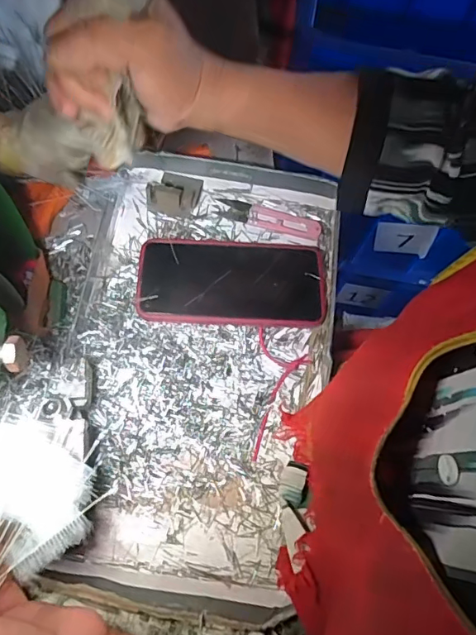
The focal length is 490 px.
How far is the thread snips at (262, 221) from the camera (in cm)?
46.7
